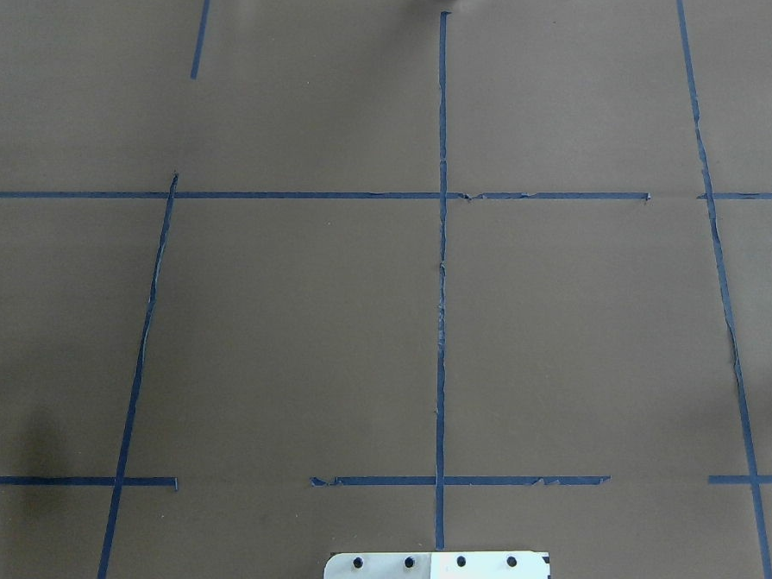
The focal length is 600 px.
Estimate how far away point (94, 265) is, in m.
0.855
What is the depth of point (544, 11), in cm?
102.2
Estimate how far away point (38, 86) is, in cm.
95.8
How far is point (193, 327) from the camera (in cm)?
82.3
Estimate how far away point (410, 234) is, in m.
0.874
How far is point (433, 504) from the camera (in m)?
0.748
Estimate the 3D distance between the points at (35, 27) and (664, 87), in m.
1.041
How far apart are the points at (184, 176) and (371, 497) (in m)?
0.545
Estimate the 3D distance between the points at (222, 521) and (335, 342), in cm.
25.6
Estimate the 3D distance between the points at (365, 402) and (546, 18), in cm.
69.9
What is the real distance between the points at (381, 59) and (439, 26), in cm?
11.7
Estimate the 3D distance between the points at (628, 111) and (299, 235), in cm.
54.4
